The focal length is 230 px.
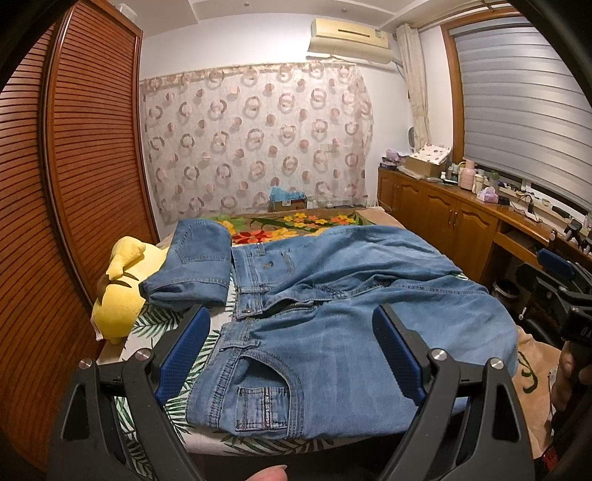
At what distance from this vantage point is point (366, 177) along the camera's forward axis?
226.0 cm

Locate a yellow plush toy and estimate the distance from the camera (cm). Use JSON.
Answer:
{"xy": [122, 292], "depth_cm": 50.6}

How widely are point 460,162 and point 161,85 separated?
113.44 inches

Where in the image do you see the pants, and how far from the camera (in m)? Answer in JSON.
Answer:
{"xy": [333, 315], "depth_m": 0.342}

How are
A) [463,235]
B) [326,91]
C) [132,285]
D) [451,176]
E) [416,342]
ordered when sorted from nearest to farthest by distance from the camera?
1. [416,342]
2. [132,285]
3. [463,235]
4. [451,176]
5. [326,91]

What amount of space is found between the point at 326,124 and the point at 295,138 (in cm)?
33.8

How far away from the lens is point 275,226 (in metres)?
1.411

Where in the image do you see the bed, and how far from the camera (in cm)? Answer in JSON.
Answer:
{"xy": [296, 222], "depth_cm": 148.4}

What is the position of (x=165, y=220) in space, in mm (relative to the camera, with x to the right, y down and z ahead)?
(-1300, -297, 2119)

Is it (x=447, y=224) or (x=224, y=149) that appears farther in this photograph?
(x=224, y=149)

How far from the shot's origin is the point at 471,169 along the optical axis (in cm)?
127.0

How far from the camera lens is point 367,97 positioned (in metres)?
1.867

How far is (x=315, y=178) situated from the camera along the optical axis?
2.198 meters

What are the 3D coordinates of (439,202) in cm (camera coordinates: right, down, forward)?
(114.1, -35.5, 144.1)

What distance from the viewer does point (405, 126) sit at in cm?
204.0

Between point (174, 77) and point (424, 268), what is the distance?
244.8 centimetres

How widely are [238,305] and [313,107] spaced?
212.8 centimetres

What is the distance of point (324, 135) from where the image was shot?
2029 millimetres

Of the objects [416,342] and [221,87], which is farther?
[221,87]

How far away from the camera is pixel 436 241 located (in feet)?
5.020
